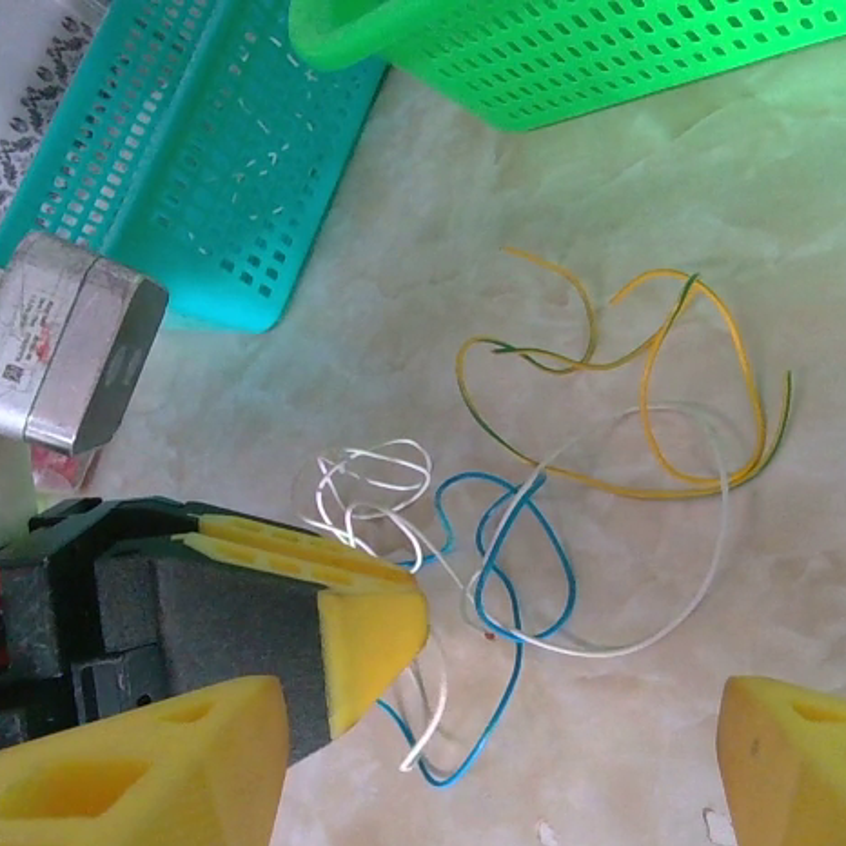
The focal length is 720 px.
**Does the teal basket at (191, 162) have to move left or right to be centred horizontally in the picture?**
Right

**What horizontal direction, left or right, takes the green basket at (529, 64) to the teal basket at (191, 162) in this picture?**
Left

